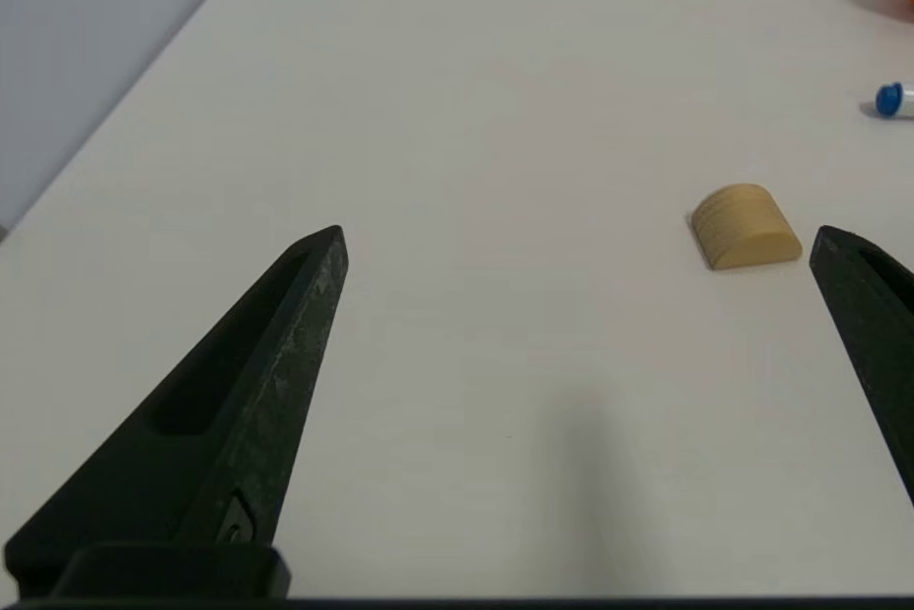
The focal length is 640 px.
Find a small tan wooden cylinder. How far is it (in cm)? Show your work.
Pixel: (744, 233)
Edges: (703, 251), (781, 212)
Apparent size = sqrt((781 - 703)**2 + (251 - 212)**2) = 87 px
Real size ~ 3.3 cm
Depth = focal length * real size / apparent size = 640 * 3.3 / 87 = 24.3 cm
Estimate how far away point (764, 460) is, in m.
0.193
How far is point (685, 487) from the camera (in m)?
0.189
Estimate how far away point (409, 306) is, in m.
0.244
